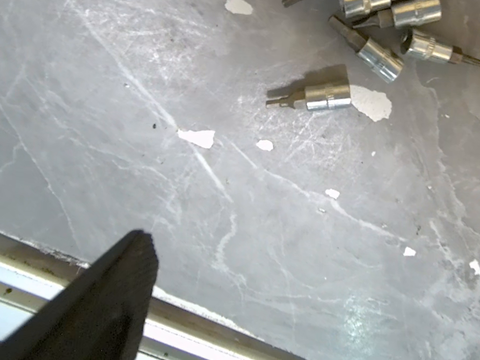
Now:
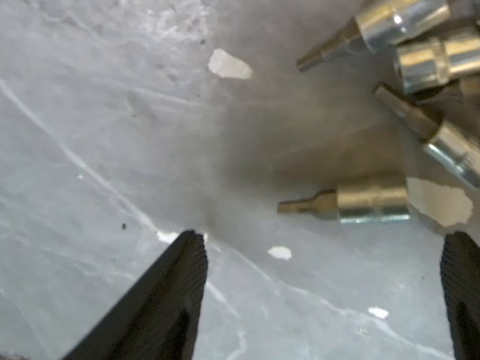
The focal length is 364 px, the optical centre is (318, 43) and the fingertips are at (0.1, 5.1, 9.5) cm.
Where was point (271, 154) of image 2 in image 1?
[262, 68]
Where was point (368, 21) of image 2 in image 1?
out of view
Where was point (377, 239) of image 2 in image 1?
[332, 132]
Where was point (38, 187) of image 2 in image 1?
[95, 95]
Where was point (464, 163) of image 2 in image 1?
[379, 64]
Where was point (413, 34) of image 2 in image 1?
out of view
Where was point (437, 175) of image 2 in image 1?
[368, 82]
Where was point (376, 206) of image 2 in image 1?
[330, 96]
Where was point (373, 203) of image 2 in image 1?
[328, 95]
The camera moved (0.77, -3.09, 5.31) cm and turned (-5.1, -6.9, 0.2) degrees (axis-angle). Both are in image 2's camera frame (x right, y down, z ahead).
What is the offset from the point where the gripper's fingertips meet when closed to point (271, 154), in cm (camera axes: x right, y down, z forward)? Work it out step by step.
In image 1: (262, 68)
Lens distortion: small
Corrected for the turn = (262, 68) rotated by (5.1, 6.9, -0.2) degrees = (306, 36)
Shift in y = 36 − 154 = -118 px
Pixels from centre = 36 − 43 = -7 px
Depth = (focal length × move down − pixels from centre × move ahead) ÷ shift = (364 × (-3.09) − (-7) × 5.31) ÷ (-118) = (-1124.76 − (-37.17)) ÷ (-118) = -1087.59 ÷ (-118) = 9.2 cm
Right of the camera ≈ -1.2 cm
Down from the camera ≈ 2.6 cm
From the fingertips = (right, down, depth) − fingertips = (-1.2, 2.6, 9.2) − (0.1, 5.1, 9.5) = (-1.3, -2.5, -0.3) cm
Between the fingers? no
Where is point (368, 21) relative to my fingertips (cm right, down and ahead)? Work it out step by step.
In image 1: out of view, so can't triangulate
Estimated depth ≈ 7.5 cm
Right of the camera = (x − centre x) × depth ÷ focal length = (368 − 318) × 7.5 ÷ 364 = 1.0 cm
Down from the camera = (y − centre y) × depth ÷ focal length = (21 − 43) × 7.5 ÷ 364 = -0.5 cm
From the fingertips = (right, down, depth) − fingertips = (1.0, -0.5, 7.5) − (0.1, 5.1, 9.5) = (0.9, -5.6, -2.0) cm
Between the fingers? no
